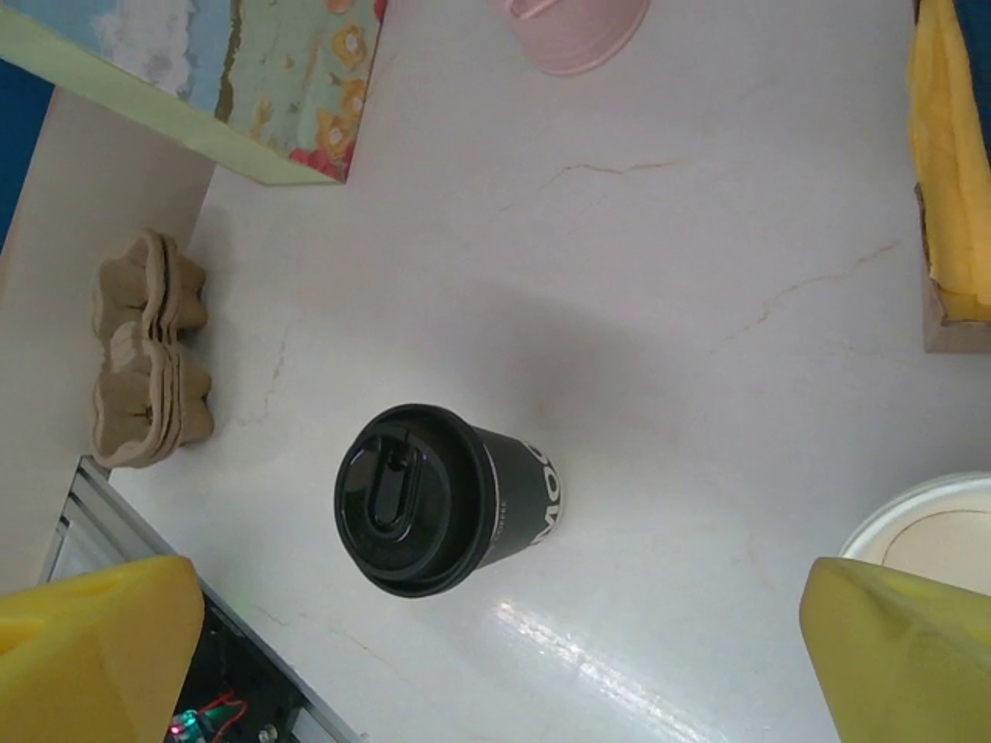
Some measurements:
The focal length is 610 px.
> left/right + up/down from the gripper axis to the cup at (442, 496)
24 millimeters left, 91 millimeters down
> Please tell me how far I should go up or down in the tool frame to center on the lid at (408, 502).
99 millimeters down
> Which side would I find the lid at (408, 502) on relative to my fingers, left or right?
left
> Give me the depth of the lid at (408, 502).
266 millimeters
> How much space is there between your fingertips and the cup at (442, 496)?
168 millimeters
